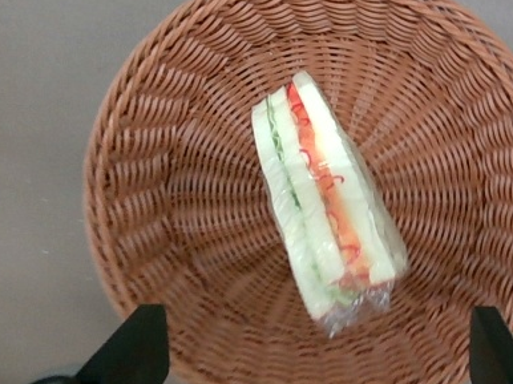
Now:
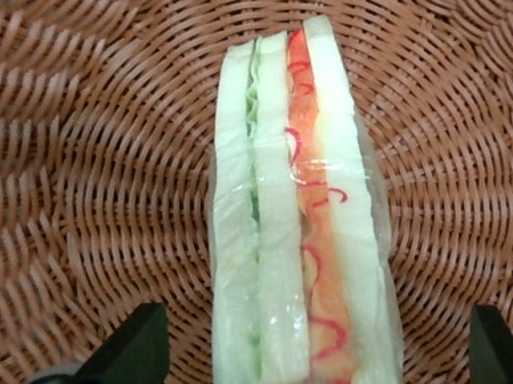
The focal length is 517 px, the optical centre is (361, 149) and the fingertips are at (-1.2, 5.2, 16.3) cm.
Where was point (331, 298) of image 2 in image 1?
[347, 233]
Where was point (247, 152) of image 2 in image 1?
[282, 170]
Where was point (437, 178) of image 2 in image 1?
[409, 148]
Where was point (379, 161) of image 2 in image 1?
[365, 149]
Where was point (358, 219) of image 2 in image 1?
[352, 189]
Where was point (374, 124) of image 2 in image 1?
[357, 125]
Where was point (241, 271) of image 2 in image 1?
[297, 234]
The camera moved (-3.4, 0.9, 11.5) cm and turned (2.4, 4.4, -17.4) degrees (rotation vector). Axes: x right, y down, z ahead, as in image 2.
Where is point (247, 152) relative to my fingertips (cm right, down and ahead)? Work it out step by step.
Match in image 1: (282, 170)
Lens distortion: small, but there's too little parallax to triangulate reliably
Depth ≈ 16.4 cm
Right of the camera = (x − centre x) × depth ÷ focal length = (247 − 361) × 16.4 ÷ 517 = -3.6 cm
Down from the camera = (y − centre y) × depth ÷ focal length = (152 − 149) × 16.4 ÷ 517 = 0.1 cm
Offset = (right, down, depth) − fingertips = (-3.6, 0.1, 16.4) − (-1.2, 5.2, 16.3) = (-2.4, -5.1, 0.1) cm
If I closed now, would that point be between the fingertips? no
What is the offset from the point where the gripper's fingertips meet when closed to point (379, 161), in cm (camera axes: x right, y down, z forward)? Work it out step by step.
Match in image 1: (365, 149)
Lens distortion: small
Without the rotation = (365, 149) rotated by (-2.4, -4.4, 17.4) degrees = (322, 166)
Parallax in x = 322 − 379 = -57 px
Pixels from centre = 322 − 361 = -39 px
Depth = (focal length × move right − pixels from centre × move ahead) ÷ parallax = (517 × (-3.4) − (-39) × 11.5) ÷ (-57) = (-1757.8 − (-448.5)) ÷ (-57) = -1309.3 ÷ (-57) = 23.0 cm
Right of the camera = (x − centre x) × depth ÷ focal length = (379 − 361) × 23.0 ÷ 517 = 0.8 cm
Down from the camera = (y − centre y) × depth ÷ focal length = (161 − 149) × 23.0 ÷ 517 = 0.5 cm
Offset = (right, down, depth) − fingertips = (0.8, 0.5, 23.0) − (-1.2, 5.2, 16.3) = (2.0, -4.7, 6.7) cm
If I closed now, would that point be between the fingertips? no
